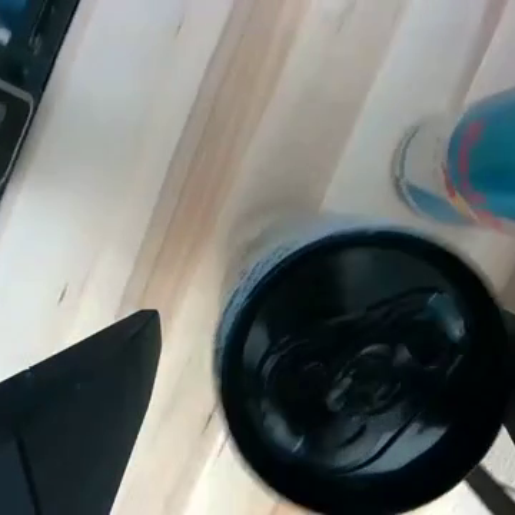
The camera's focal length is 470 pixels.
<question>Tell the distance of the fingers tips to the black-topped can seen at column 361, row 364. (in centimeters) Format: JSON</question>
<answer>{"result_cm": 2.2}</answer>
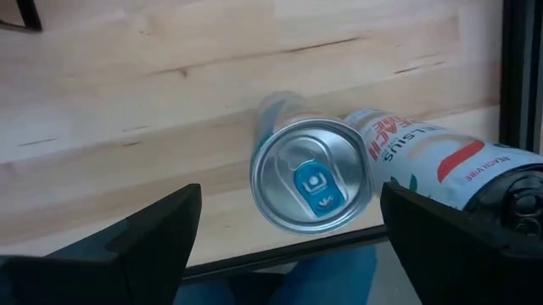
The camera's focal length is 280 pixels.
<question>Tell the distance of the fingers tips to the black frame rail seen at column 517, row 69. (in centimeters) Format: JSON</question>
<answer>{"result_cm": 25.1}</answer>
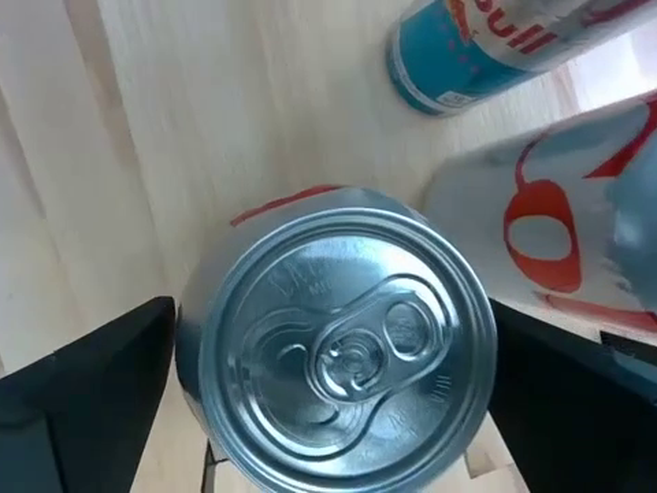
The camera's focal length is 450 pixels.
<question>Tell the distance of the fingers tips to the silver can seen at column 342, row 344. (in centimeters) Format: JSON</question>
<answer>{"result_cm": 2.9}</answer>
